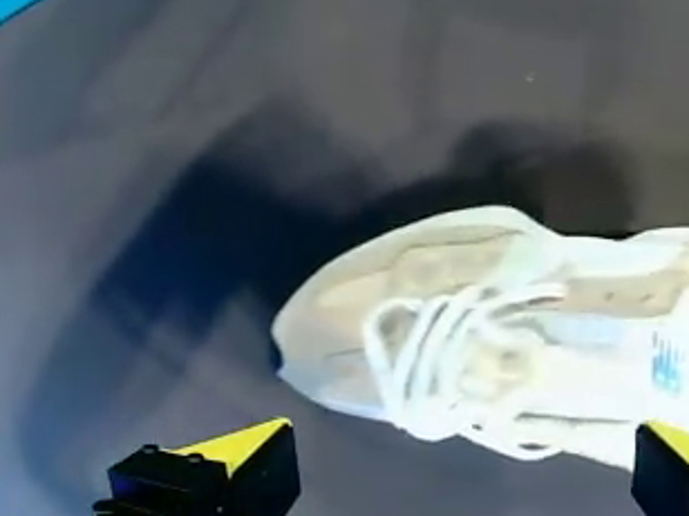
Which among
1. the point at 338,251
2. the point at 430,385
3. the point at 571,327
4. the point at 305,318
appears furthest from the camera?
the point at 338,251

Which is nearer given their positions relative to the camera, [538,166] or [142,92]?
[538,166]

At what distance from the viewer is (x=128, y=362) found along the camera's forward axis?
0.337 meters

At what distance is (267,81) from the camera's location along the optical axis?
27.6 cm

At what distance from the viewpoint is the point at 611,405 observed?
0.522ft

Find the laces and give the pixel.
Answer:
(439, 351)

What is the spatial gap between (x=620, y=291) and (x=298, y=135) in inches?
7.77

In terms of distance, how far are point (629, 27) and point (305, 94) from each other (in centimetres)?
19.9

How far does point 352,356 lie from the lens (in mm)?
211

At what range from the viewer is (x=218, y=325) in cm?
30.9

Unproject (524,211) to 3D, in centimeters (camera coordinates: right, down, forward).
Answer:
(10.0, -2.7, 25.0)

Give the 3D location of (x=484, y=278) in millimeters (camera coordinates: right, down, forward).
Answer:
(58, 9, 192)

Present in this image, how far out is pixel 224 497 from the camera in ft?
0.268

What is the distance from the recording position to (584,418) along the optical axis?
0.166m

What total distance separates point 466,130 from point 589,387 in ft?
0.510

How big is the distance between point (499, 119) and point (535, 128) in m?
0.021

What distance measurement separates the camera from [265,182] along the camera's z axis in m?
0.285

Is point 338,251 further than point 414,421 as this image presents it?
Yes
